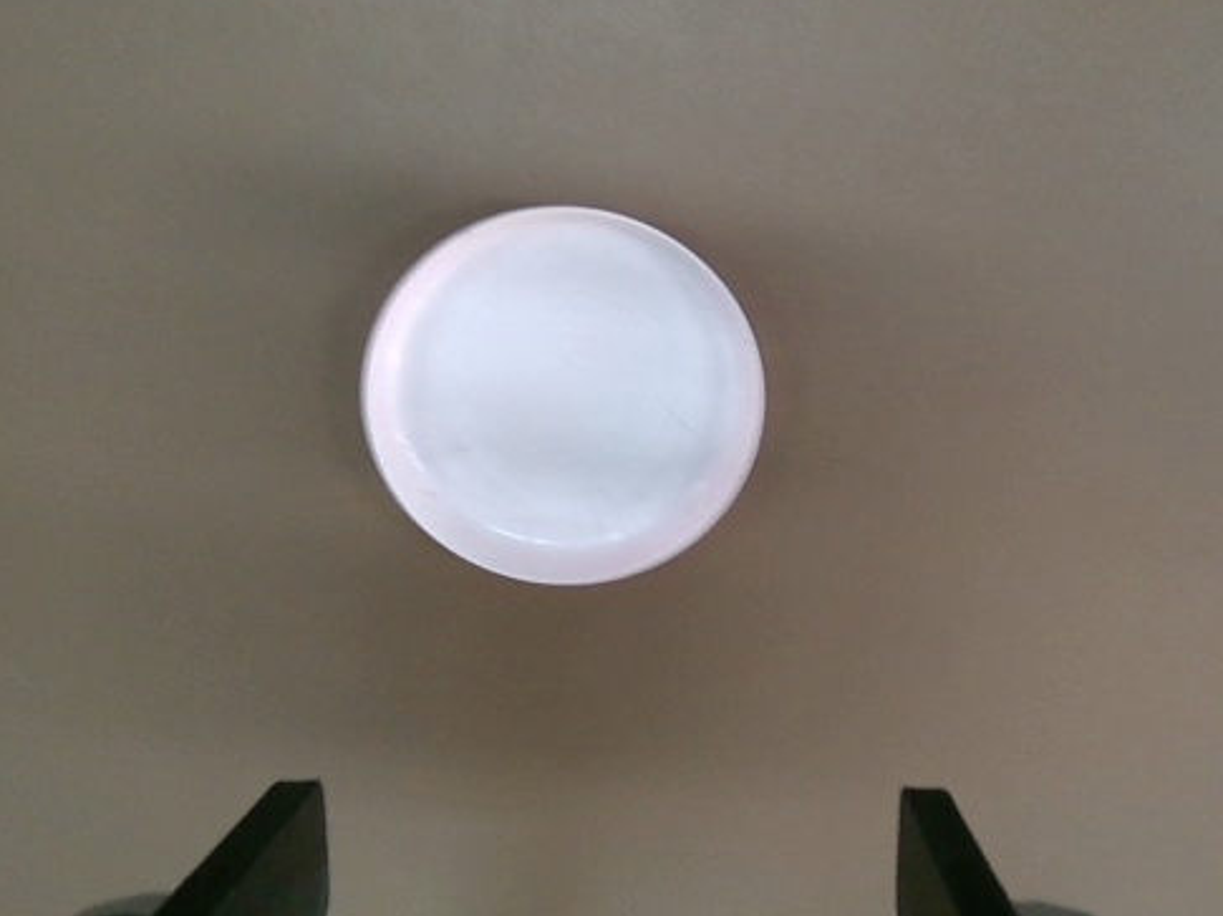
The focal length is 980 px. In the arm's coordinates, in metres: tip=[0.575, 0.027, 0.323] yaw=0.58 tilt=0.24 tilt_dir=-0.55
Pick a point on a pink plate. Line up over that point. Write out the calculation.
Pink plate: at (563, 397)
Spot straight below the gripper: (582, 362)
Error right in the picture ≈ -0.010 m
Error up in the picture ≈ -0.017 m
Picture right, in the arm's axes = (cos(yaw), sin(yaw)) = (cos(0.58), sin(0.58)) = (0.836, 0.548)
Picture up, in the arm's axes = (-sin(yaw), cos(yaw)) = (-0.548, 0.836)
Move = error right · picture right + error up · picture up = -0.010 · (0.836, 0.548) + (-0.017) · (-0.548, 0.836) = (0.001, -0.020) m
New position = tip + move = (0.575, 0.027) + (0.001, -0.020) = (0.576, 0.007) m
Distance to move = √(0.001² + (-0.020)²) = 0.02002 m
Already lined up (within 0.02 m)? 0.02002 ≥ 0.02, so no
